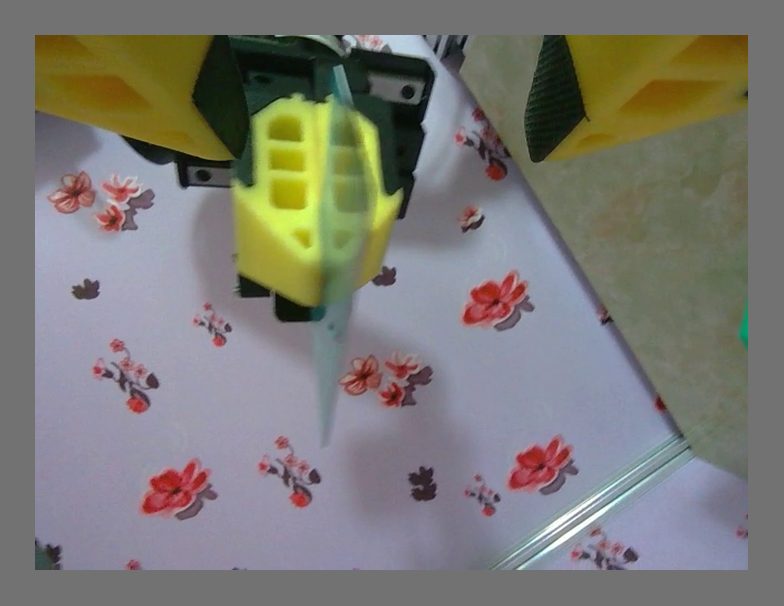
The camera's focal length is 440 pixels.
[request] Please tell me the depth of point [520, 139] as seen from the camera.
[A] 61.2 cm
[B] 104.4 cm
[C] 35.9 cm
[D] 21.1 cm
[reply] [A] 61.2 cm
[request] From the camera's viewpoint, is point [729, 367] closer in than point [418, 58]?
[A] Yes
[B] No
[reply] [B] No
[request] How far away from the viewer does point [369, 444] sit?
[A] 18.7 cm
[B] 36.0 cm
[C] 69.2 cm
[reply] [C] 69.2 cm
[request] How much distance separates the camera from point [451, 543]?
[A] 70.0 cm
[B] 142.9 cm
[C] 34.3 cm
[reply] [A] 70.0 cm
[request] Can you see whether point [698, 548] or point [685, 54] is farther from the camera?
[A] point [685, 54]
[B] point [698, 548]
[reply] [B] point [698, 548]
